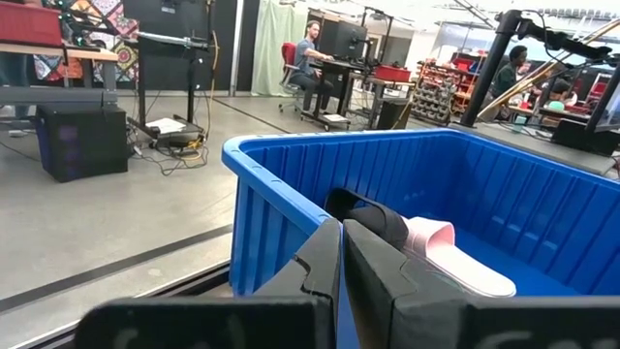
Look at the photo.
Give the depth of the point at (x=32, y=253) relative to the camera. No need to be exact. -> Around 157 centimeters.
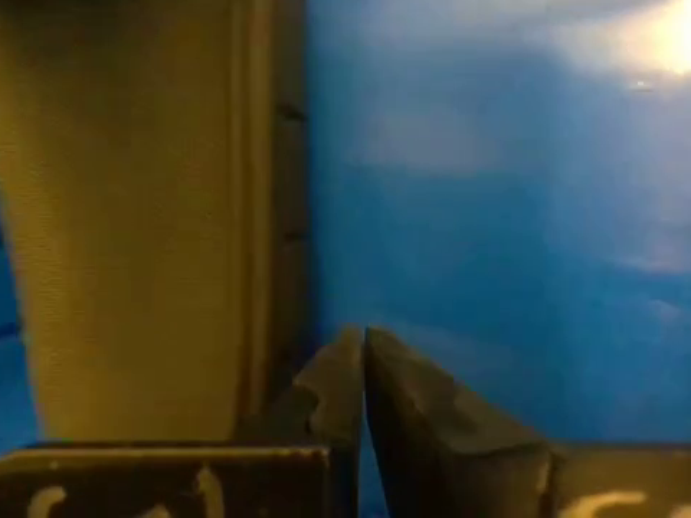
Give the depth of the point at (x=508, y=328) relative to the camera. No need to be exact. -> Around 11 centimeters.
